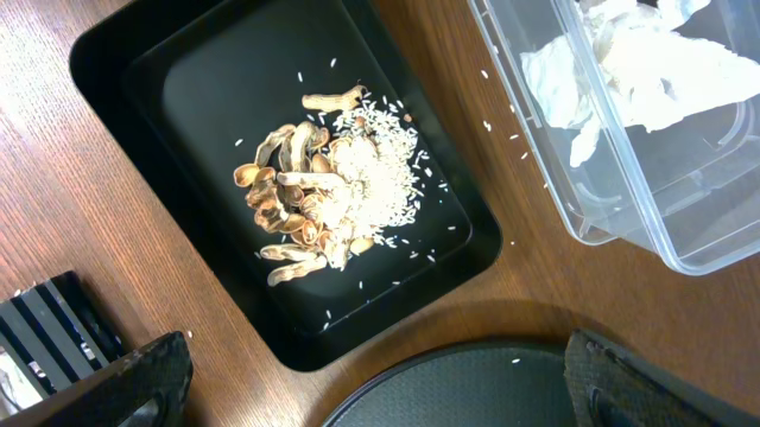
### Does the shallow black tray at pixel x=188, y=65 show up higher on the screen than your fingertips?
yes

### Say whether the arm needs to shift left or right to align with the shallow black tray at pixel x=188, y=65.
left

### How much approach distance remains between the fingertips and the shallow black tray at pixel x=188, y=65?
232 mm

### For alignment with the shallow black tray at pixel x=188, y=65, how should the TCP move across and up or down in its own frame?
143 mm to the left; 47 mm up

